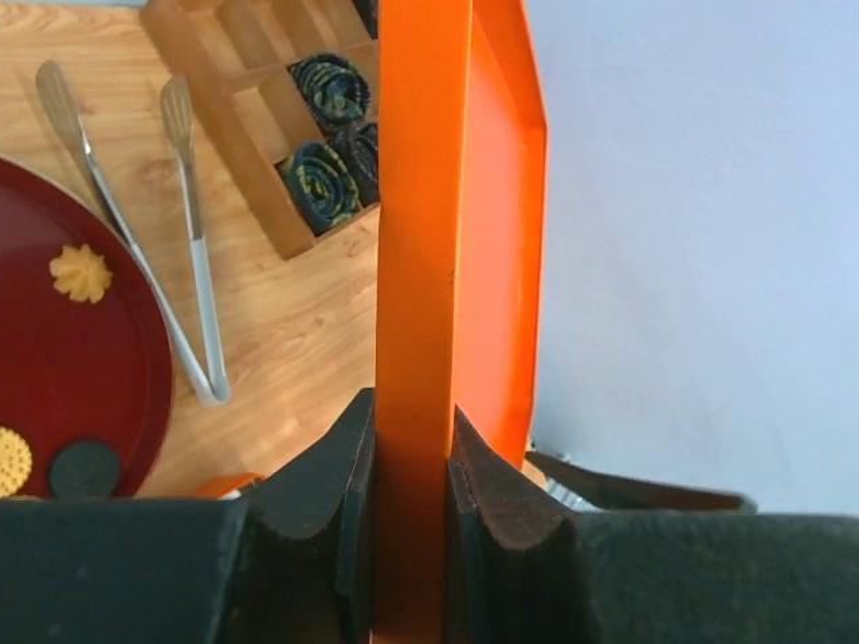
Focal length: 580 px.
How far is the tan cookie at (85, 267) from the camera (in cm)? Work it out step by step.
True size ≈ 3.7 cm
Edges: (66, 293), (96, 253)
Size in pixels = √((96 − 66)² + (293 − 253)²) = 50 px
Depth = focal length × true size / size in pixels = 580 × 3.7 / 50 = 42.9 cm
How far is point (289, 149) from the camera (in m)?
0.617
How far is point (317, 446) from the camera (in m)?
0.100
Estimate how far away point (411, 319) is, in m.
0.106
